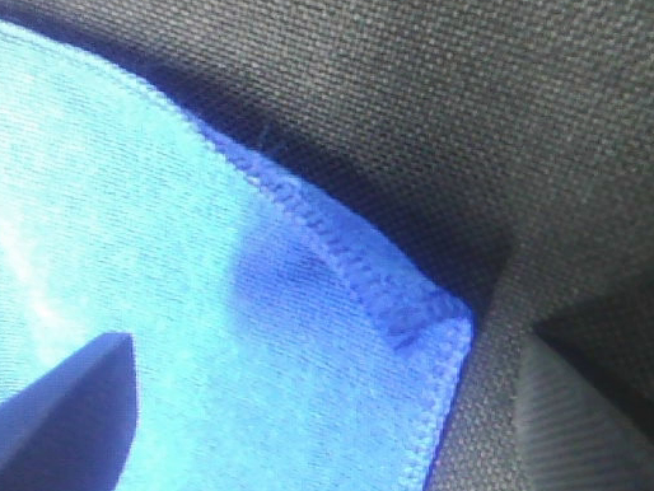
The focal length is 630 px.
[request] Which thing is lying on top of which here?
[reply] A blue cloth on dark woven fabric
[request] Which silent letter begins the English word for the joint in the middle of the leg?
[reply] K
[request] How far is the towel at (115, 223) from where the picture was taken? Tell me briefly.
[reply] Relative to the camera, the towel at (115, 223) sits at a depth of 5.5 inches.
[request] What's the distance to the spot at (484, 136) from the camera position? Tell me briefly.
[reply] Measured from the camera, the spot at (484, 136) is 4.2 inches away.
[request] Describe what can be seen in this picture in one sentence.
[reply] A bright blue cloth with a stitched edge, partly folded over, lies on a dark woven surface between two gripper fingers.
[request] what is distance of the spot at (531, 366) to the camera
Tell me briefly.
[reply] The camera is separated from the spot at (531, 366) by 4.6 inches.
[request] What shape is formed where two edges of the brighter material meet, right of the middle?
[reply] A corner
